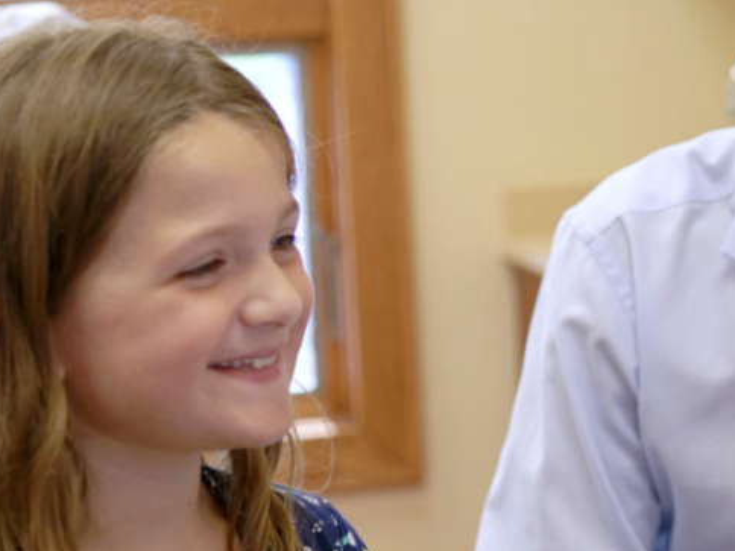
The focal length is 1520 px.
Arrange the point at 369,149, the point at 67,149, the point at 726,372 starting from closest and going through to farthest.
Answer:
the point at 67,149, the point at 726,372, the point at 369,149

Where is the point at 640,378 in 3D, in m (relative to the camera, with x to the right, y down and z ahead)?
(0.25, 0.10, 1.40)

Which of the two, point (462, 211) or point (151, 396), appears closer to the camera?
point (151, 396)

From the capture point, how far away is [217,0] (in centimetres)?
269

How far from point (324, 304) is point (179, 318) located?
1.95m

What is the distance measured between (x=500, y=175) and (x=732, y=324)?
55.3 inches

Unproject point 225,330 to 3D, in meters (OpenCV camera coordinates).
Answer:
(-0.08, 0.03, 0.86)

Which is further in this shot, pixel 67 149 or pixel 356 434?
pixel 356 434

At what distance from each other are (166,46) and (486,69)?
1863 millimetres

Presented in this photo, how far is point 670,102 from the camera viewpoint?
112 inches

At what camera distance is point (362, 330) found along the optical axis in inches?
109

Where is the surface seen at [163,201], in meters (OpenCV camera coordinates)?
(-0.11, -0.04, 0.87)

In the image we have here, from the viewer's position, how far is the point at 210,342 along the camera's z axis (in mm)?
857

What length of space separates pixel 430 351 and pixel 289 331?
1908 mm

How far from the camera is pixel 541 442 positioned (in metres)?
1.38

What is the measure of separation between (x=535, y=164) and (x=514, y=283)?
22 cm

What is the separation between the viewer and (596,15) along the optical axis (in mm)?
2784

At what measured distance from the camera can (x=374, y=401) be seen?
2.78 metres

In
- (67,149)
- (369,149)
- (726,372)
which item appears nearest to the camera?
(67,149)

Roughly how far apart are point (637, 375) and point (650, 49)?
5.04 feet

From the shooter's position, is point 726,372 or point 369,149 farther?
point 369,149

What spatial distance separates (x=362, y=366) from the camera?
9.07 feet

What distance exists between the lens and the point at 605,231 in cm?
145
